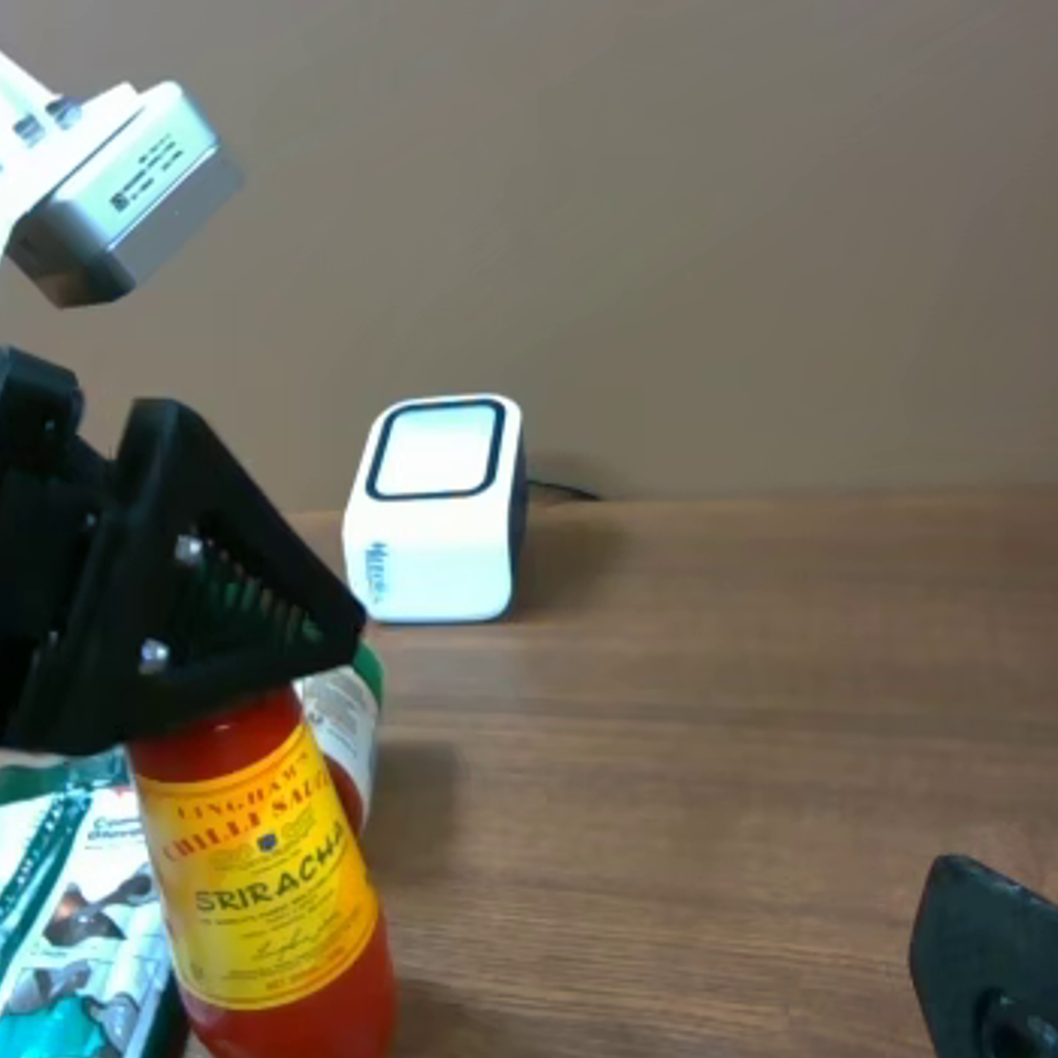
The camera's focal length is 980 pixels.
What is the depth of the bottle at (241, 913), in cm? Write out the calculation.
Actual size ≈ 5.1 cm
Opposite edges: (171, 938), (365, 870)
Size in pixels = √((365 - 171)² + (938 - 870)²) = 206 px
Distance from the camera = focal length × actual size / size in pixels = 980 × 5.1 / 206 = 24.3 cm
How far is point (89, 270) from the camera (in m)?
0.195
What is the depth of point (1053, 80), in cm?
46.9
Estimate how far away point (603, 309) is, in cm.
57.9
